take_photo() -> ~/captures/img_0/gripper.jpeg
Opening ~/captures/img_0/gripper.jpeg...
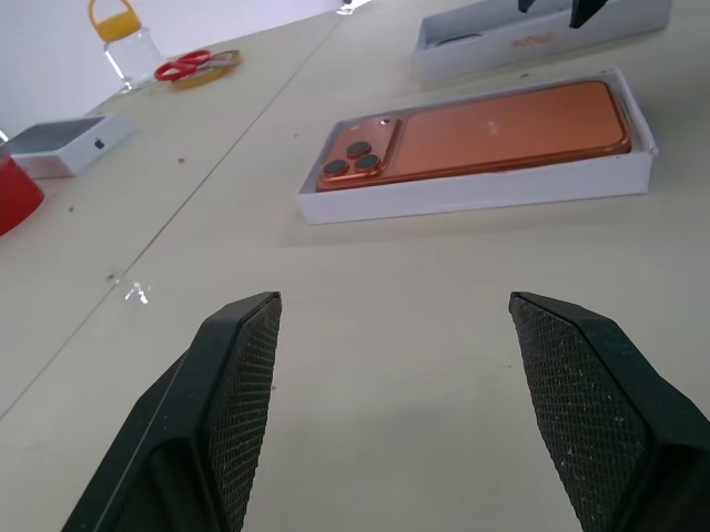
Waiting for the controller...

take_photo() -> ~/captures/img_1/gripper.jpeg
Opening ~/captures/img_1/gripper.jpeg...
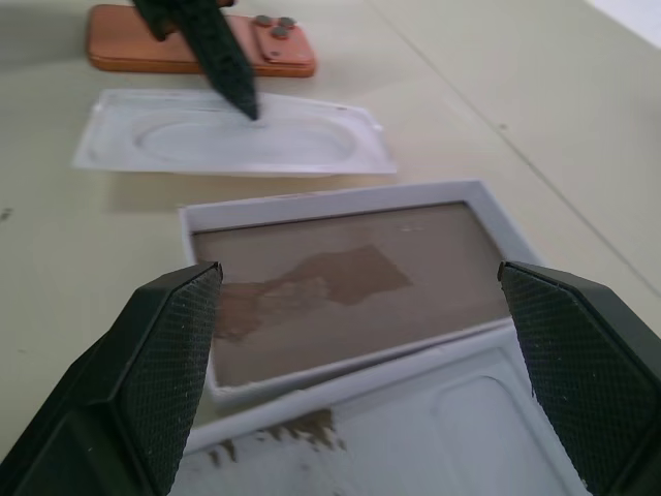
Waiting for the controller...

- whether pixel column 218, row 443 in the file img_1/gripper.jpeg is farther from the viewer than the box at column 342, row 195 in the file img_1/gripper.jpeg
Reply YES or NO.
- NO
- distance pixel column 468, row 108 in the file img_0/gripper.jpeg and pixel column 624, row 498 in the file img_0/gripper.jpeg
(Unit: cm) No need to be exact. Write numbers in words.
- twenty-four centimetres
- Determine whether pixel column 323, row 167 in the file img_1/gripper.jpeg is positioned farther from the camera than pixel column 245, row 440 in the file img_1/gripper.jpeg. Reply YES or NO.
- YES
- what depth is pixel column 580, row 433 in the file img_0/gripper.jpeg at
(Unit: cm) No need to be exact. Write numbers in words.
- seven centimetres
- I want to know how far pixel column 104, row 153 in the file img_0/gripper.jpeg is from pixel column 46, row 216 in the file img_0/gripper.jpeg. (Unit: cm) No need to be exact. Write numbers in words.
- twelve centimetres
